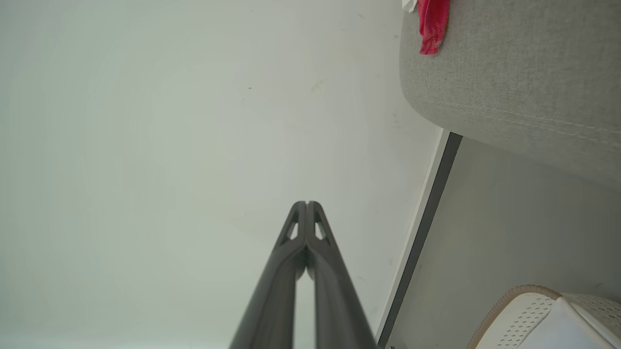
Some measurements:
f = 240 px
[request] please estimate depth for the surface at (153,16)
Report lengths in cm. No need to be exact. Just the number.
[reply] 51
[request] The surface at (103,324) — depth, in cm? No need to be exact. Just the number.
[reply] 89
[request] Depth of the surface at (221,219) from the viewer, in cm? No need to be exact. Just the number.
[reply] 73
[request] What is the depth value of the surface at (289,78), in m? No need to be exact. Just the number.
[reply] 0.58
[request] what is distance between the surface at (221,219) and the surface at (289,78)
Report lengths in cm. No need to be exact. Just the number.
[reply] 45
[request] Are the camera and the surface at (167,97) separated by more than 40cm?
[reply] Yep
